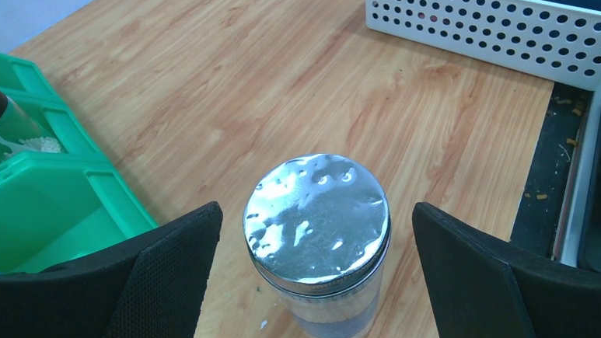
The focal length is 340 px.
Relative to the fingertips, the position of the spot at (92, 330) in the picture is lower.
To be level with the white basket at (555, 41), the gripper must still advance 8.7 inches.
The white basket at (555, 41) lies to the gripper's right.
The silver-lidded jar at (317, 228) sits 4.9 inches from the camera.
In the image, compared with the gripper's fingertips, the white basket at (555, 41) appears higher.
